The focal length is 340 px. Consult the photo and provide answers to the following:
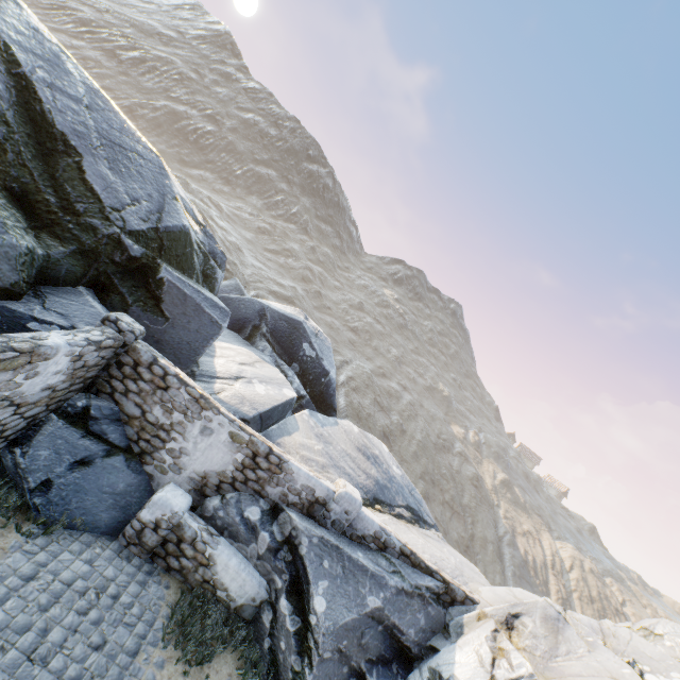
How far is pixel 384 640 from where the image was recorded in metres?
7.36

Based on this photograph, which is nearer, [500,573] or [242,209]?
[500,573]

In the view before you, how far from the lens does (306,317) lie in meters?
18.6

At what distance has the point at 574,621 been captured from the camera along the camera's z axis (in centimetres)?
842

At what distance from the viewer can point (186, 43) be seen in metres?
77.5

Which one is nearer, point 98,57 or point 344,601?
point 344,601

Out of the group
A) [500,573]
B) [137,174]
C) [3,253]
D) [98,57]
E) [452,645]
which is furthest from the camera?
[98,57]

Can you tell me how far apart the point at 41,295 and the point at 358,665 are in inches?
405

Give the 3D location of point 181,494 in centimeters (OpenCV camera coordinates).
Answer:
(-336, 327, 719)

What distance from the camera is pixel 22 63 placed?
312 inches

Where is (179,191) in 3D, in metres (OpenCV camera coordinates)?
(-5.51, -5.07, 11.63)

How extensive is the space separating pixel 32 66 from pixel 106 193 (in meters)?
3.22

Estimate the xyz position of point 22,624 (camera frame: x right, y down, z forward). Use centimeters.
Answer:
(-441, 395, 472)

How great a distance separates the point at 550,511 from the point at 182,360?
246 feet

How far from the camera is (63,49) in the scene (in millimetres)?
9172

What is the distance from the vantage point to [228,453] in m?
7.66

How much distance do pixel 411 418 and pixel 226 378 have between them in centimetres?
3789

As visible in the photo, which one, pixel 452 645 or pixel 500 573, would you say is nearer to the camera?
pixel 452 645

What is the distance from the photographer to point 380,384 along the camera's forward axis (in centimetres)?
4747

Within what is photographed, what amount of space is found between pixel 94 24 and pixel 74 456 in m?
91.8

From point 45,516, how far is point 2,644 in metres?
1.88

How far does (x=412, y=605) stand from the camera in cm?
771

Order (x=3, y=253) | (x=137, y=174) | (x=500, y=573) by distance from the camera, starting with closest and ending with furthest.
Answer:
(x=3, y=253), (x=137, y=174), (x=500, y=573)
